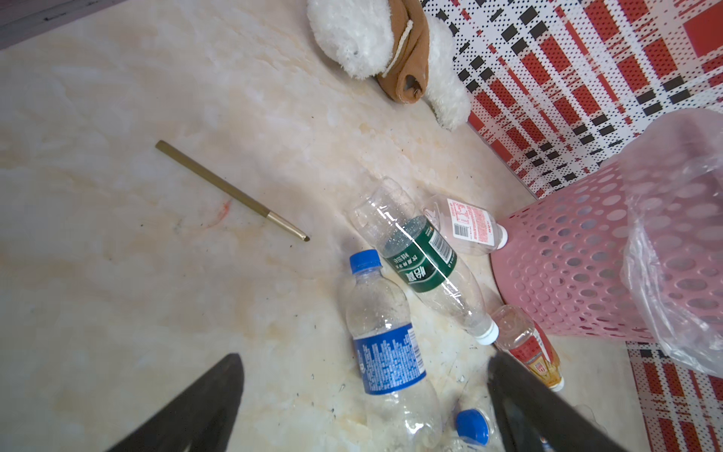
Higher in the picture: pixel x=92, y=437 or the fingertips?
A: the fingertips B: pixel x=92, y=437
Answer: A
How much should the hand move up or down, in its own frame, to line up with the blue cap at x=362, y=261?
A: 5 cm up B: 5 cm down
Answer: B
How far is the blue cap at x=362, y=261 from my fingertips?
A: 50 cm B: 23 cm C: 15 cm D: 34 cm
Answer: C
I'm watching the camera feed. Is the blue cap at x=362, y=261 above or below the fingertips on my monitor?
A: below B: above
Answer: B
